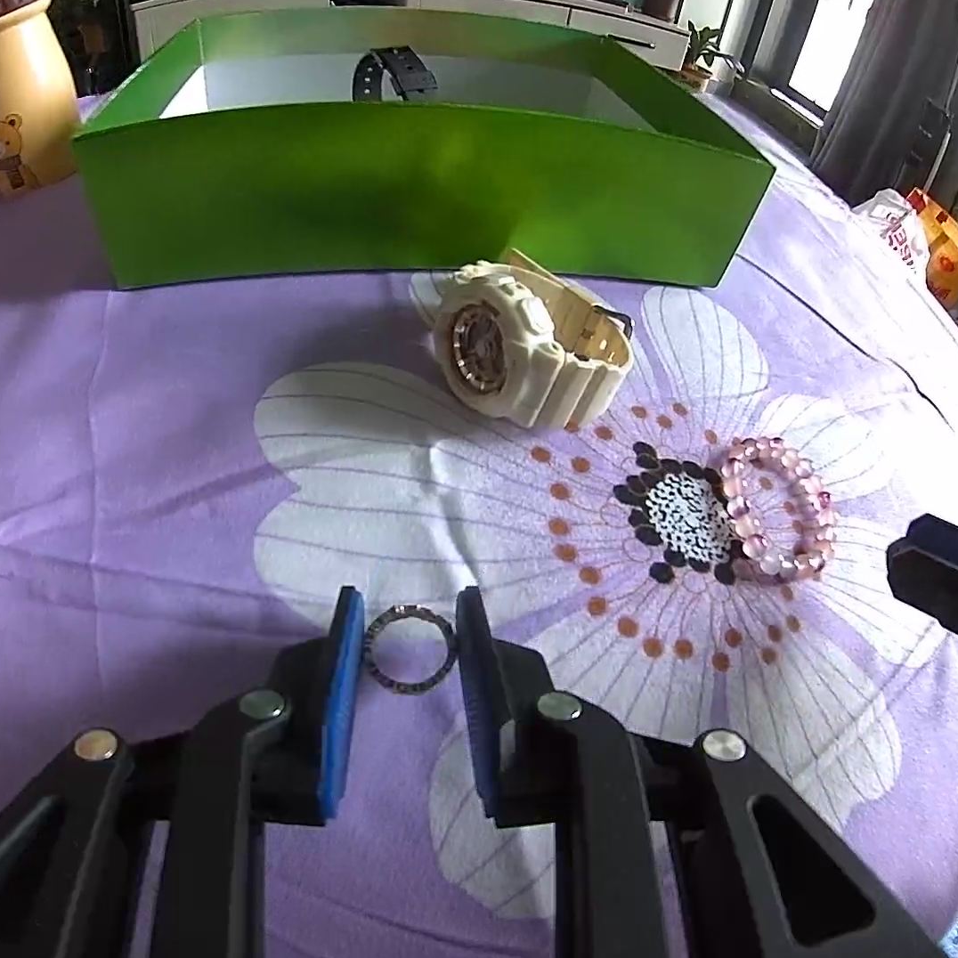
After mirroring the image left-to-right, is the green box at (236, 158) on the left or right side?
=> right
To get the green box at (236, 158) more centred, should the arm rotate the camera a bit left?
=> yes
